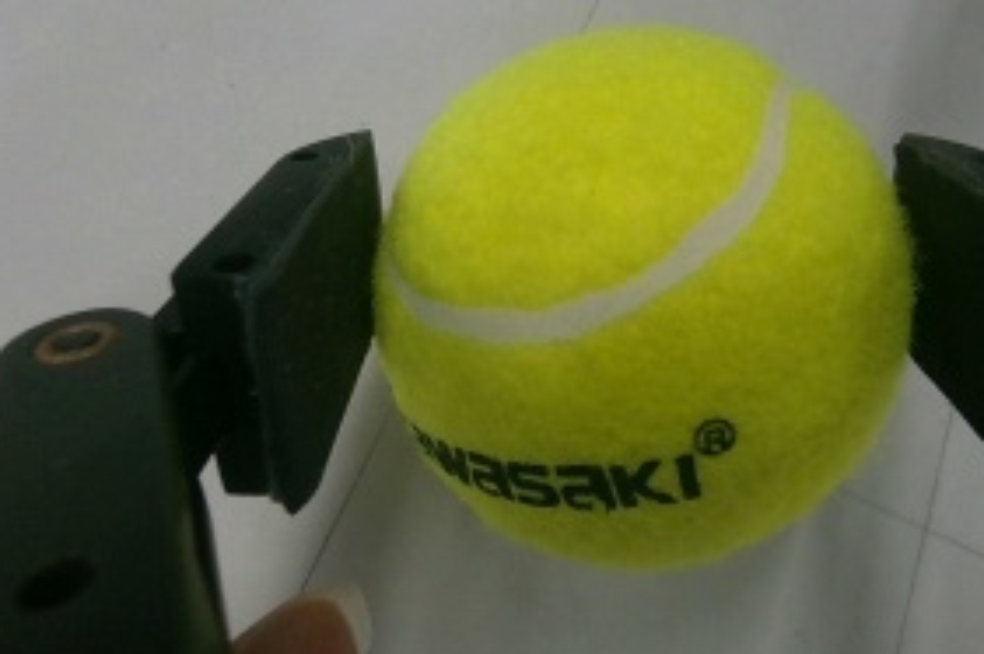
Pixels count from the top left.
1. From the camera, how far is the tennis ball? Reply in plain English.
The estimated depth of the tennis ball from the camera is 0.065 m.
2. What does the tennis ball measure across? Reply in plain English.
To fit around the tennis ball, the fingers should spread 0.055 m.
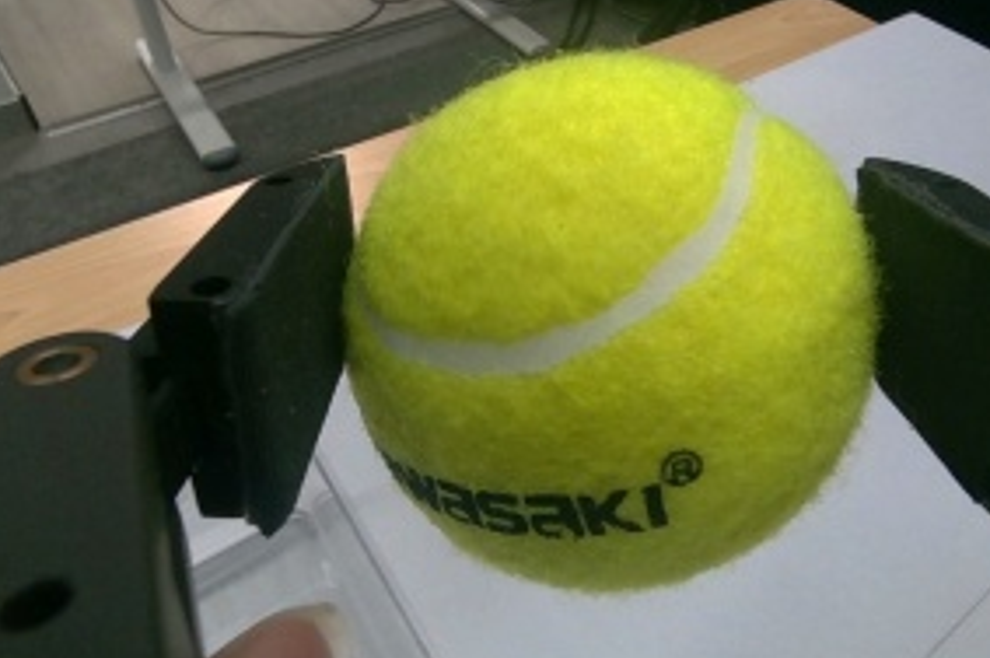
3. From the camera, how far is the tennis ball? Reply in plain English.
The estimated depth of the tennis ball from the camera is 0.064 m.
